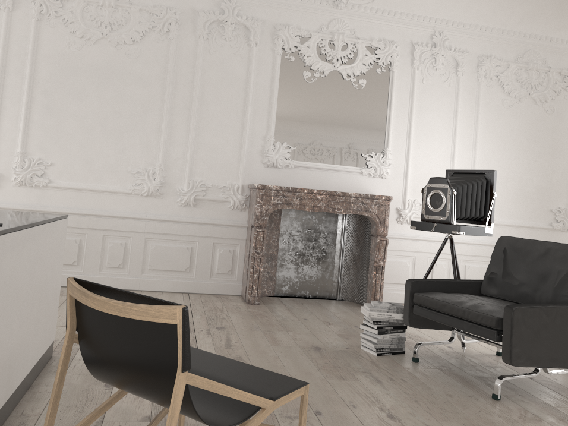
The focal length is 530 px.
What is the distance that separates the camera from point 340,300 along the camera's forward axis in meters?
6.15

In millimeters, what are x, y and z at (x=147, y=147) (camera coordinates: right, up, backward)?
(-1479, 715, -5641)

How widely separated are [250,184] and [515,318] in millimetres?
3246

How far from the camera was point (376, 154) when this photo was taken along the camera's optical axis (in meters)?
6.19

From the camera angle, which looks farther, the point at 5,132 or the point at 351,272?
the point at 351,272

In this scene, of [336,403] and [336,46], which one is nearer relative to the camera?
[336,403]

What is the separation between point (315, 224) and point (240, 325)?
1.95 m

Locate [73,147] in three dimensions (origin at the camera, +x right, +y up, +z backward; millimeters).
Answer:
(-2219, 690, -5485)

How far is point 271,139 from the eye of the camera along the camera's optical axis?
5.89 meters

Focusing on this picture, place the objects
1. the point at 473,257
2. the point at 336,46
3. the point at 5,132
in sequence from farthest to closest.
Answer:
the point at 473,257
the point at 336,46
the point at 5,132

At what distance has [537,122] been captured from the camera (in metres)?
6.63

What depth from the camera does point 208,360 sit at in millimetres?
2244

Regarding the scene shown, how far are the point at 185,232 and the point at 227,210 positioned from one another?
518 mm

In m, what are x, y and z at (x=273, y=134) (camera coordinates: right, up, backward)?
(-0.12, 0.89, -5.92)

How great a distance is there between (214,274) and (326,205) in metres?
1.45

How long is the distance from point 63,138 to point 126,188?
83 cm

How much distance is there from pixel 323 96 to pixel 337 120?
0.33 meters

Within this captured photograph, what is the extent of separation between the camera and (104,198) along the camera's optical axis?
18.3 ft

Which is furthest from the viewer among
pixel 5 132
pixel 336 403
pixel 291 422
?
pixel 5 132

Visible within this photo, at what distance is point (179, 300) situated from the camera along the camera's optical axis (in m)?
5.38

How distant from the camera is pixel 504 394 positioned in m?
3.43

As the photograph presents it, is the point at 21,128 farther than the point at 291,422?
Yes

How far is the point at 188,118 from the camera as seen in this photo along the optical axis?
18.8 ft
